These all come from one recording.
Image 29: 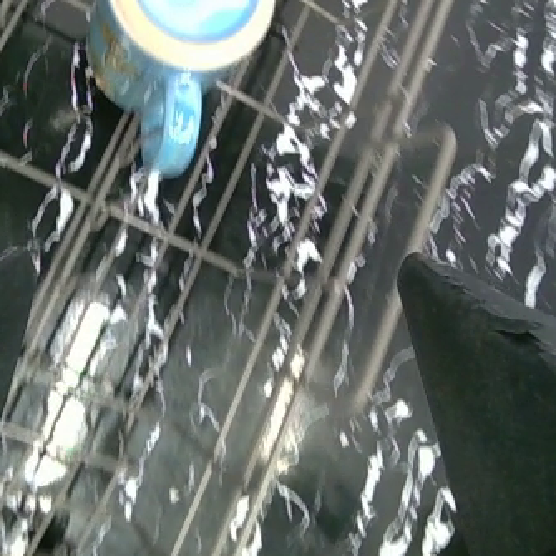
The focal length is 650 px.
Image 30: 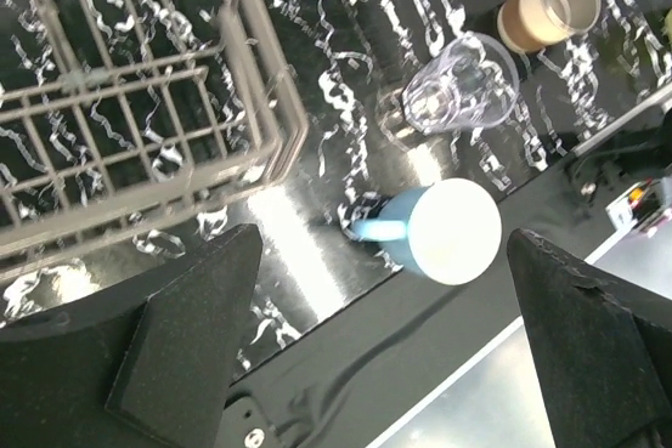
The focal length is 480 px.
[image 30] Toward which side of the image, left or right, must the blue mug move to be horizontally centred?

left

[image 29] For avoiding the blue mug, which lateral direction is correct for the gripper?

right

